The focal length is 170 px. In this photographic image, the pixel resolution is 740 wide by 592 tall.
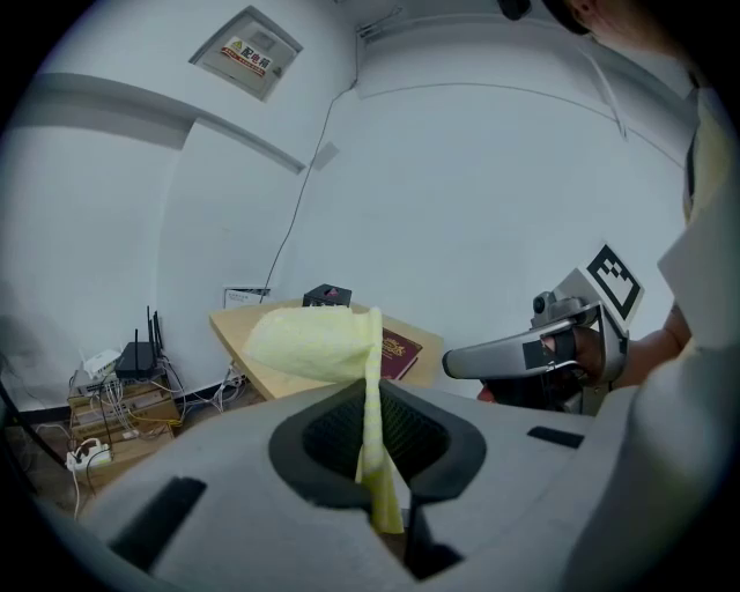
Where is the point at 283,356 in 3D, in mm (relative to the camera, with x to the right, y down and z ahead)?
(-56, 40, 103)

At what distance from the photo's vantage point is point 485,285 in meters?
0.611

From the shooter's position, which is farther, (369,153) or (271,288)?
(271,288)

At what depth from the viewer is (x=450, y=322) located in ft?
2.232

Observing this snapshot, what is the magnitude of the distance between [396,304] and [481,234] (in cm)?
47.1

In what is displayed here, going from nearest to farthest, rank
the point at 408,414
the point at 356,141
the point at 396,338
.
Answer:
the point at 408,414, the point at 396,338, the point at 356,141

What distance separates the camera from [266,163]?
737 mm

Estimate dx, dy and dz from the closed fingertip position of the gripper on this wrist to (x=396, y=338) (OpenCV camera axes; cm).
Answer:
(6.6, 7.0, 37.3)

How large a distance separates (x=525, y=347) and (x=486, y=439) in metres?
0.086

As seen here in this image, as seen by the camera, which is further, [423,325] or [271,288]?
[271,288]

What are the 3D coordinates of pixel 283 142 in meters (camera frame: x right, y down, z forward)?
(-0.473, -0.838, 0.720)

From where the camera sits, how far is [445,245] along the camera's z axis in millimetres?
676

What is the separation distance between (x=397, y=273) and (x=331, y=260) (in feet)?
1.285

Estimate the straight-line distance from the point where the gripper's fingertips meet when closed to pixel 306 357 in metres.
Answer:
0.050

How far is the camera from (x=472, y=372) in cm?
11.5

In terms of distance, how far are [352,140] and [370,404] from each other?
1292 mm

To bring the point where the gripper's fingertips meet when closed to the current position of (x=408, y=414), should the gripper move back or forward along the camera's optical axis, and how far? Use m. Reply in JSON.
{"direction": "back", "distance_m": 0.040}

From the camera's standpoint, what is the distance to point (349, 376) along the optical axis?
4.20 inches

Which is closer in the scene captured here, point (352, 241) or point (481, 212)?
point (481, 212)

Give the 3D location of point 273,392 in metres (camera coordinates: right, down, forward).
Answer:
(-0.165, 0.168, 0.254)

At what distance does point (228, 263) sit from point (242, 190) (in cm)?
38.5

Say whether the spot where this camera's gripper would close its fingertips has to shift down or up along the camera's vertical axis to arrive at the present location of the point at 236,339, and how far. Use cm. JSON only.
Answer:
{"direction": "down", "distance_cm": 5.4}

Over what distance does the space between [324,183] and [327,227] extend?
0.312 metres

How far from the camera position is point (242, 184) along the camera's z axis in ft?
2.231

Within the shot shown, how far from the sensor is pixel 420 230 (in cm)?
72.4

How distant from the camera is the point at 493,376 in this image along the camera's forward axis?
0.342 feet

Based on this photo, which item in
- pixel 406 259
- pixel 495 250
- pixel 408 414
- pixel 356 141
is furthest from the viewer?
pixel 356 141
